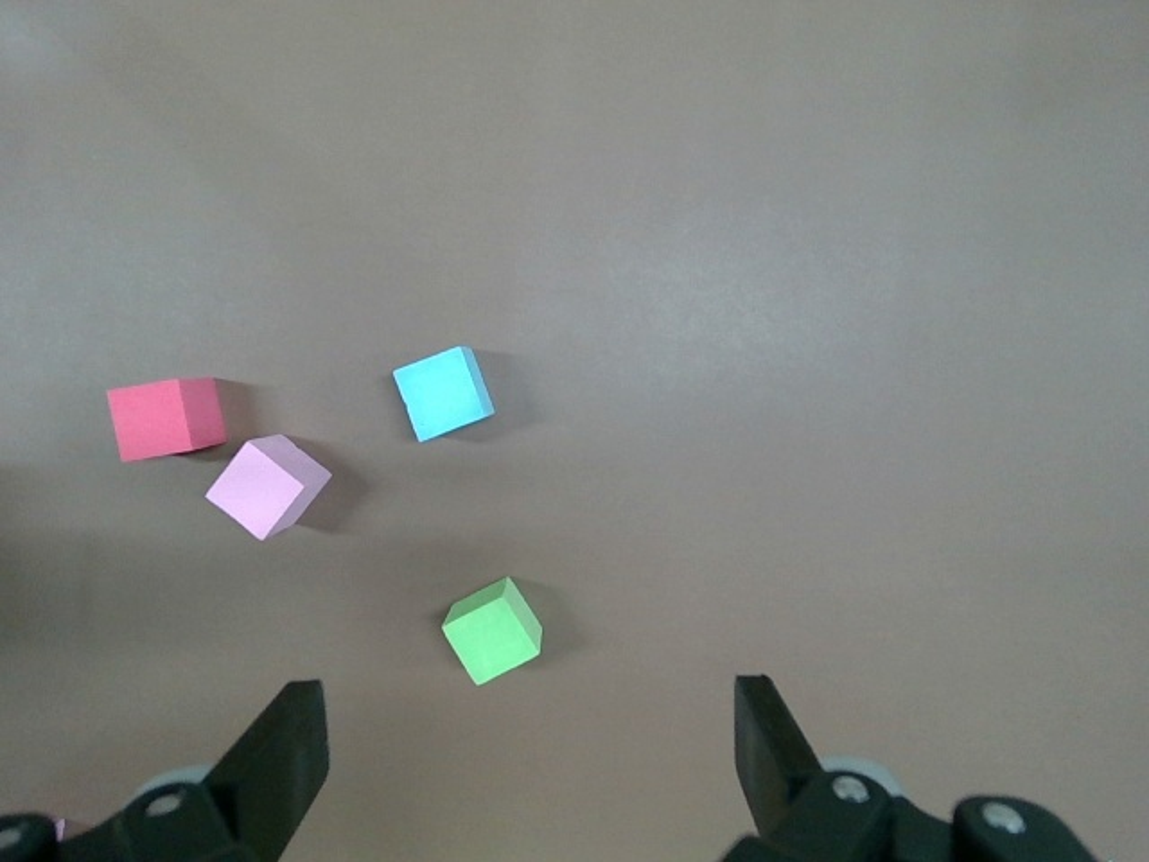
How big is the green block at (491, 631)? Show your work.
True size ≈ 7.4 cm
Endpoints: (454, 652), (532, 610)
Size in the image = sqrt((532 - 454)^2 + (652 - 610)^2) = 89 px
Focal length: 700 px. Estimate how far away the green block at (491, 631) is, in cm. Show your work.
Distance from the camera = focal length * true size / size in the image = 700 * 7.4 / 89 = 58.2 cm
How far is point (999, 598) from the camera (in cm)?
63.0
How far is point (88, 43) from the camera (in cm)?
59.0
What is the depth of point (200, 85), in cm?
59.3
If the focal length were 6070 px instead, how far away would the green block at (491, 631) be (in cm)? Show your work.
Distance from the camera = focal length * true size / size in the image = 6070 * 7.4 / 89 = 504.7 cm
